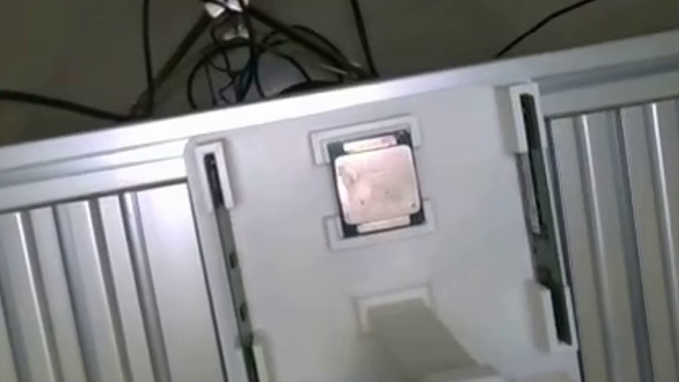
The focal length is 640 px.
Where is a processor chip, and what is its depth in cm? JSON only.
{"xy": [377, 180], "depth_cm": 34.2}
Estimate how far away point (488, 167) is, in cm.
35.5
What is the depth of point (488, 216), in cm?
35.6
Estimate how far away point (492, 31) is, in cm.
118.9
